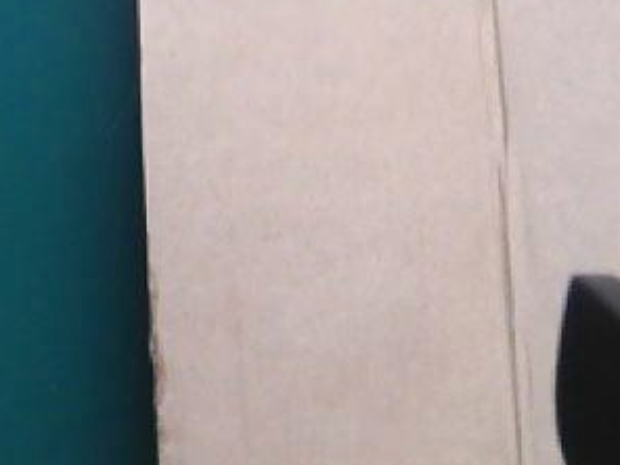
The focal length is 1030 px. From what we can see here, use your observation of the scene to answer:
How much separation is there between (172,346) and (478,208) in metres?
0.093

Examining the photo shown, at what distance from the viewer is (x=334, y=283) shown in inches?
11.45

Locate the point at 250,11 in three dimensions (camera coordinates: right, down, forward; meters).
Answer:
(-0.016, -0.062, 0.284)

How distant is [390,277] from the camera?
11.59 inches

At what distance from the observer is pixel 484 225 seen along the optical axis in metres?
0.298

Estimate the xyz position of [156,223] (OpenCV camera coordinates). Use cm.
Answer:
(-4.1, -0.2, 27.5)

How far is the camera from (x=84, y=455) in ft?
0.983

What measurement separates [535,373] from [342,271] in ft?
0.194

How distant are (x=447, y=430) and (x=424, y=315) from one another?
0.103 feet

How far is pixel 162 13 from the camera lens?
0.909 feet

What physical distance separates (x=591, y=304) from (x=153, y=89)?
0.183 metres

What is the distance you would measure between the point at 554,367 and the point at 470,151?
0.062 meters

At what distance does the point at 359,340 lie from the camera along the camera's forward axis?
0.961ft

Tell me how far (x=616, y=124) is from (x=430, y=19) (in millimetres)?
58

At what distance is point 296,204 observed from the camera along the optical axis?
0.288 metres

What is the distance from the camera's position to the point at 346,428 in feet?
0.958

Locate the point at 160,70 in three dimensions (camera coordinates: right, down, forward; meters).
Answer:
(-0.041, -0.044, 0.277)

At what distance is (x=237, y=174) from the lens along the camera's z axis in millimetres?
283
